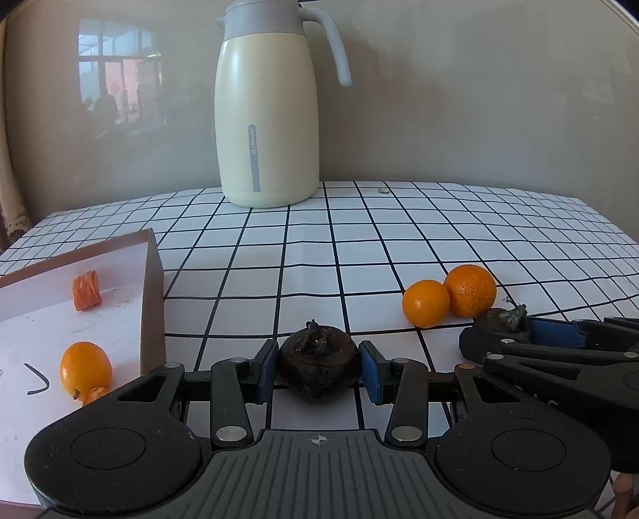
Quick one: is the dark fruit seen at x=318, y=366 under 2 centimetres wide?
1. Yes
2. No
2
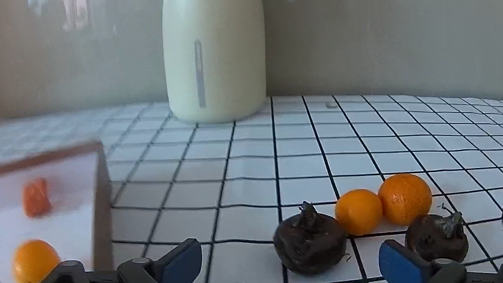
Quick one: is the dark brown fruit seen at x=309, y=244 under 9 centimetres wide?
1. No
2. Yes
2
